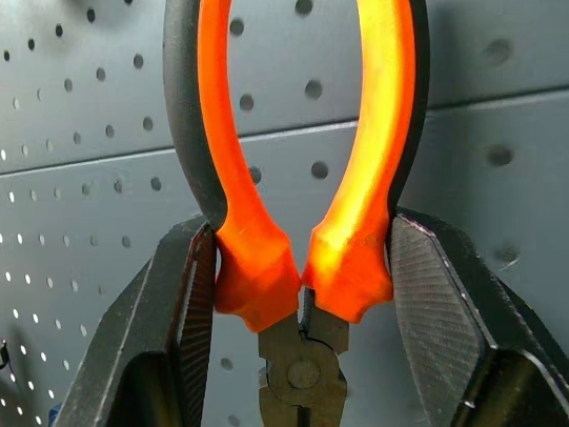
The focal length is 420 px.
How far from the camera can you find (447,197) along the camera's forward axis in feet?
0.388

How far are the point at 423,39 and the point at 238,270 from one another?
5.9cm

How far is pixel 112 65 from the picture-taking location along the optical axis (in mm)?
169

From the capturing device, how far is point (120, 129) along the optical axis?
17.5cm

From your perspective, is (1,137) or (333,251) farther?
(1,137)

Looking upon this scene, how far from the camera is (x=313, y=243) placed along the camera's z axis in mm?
92

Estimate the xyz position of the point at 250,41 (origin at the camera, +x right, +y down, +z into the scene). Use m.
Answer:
(-0.011, -0.058, 0.136)

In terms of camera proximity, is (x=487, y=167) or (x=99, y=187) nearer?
(x=487, y=167)

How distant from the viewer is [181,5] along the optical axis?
2.69 inches

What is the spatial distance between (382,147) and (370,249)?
0.021 m

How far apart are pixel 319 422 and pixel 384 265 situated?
4.2 cm

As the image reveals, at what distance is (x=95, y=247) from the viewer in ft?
0.651

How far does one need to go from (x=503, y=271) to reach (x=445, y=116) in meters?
0.045

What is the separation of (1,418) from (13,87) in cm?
23.3

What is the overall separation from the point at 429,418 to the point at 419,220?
3.6cm

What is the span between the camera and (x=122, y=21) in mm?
161

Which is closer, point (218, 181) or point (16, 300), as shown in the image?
point (218, 181)

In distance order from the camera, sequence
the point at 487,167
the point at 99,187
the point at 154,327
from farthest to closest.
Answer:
1. the point at 99,187
2. the point at 487,167
3. the point at 154,327

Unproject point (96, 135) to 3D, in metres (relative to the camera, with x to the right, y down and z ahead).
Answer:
(-0.086, -0.036, 0.183)

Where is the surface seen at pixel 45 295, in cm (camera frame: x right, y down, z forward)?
(-13.6, 4.6, 22.7)

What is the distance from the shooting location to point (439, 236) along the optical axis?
0.077 m

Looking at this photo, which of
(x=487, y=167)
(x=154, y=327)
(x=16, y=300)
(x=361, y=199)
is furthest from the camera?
(x=16, y=300)

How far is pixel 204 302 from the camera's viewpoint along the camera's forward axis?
7.7cm
